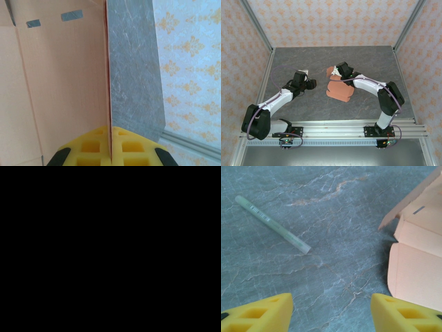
To center on the pale green pen-like stick near (273, 223), the arm must translate left.
In the pointing direction, the distance still to close between the jaws and the pale green pen-like stick near (273, 223) is 11.4 cm.
In this camera frame, the fingers aim at the pale green pen-like stick near (273, 223) once they move up.
